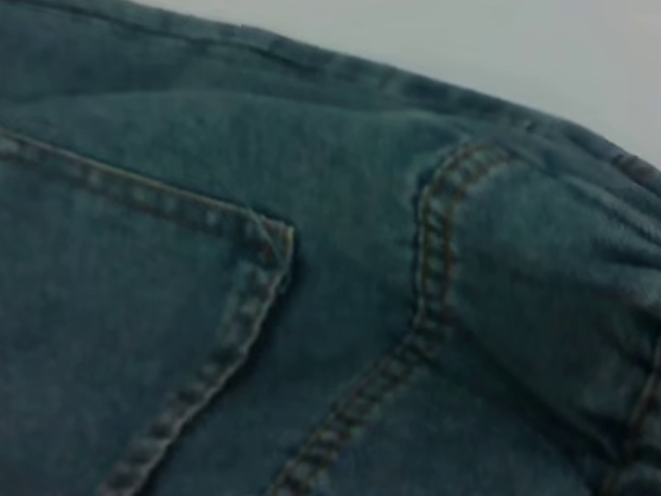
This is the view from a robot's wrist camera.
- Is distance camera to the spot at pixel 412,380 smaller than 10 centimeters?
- no
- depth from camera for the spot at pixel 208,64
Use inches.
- 13.5 inches or so.
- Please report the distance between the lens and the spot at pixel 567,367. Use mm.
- 235 millimeters.
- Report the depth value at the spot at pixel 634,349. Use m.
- 0.230 meters from the camera.
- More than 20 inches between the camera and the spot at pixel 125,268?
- no
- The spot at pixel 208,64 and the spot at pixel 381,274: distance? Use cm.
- I get 12.0 centimeters.
